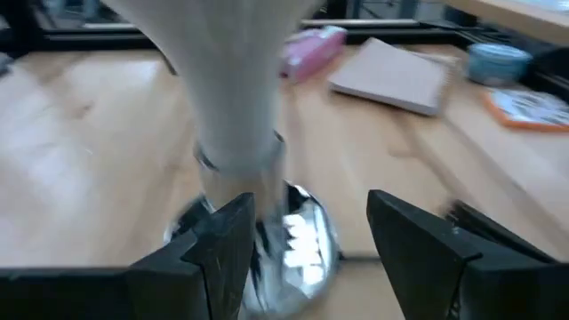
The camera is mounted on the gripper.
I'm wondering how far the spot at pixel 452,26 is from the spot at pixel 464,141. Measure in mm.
My estimate is 326mm.
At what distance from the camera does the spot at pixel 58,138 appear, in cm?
I'd say 28.0cm.
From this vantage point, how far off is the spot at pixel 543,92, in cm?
Looks like 34.7cm.
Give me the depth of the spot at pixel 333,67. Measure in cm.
That's 43.2cm.
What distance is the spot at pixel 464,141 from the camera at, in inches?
Its depth is about 11.1in.
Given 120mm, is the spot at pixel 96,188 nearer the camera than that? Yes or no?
no
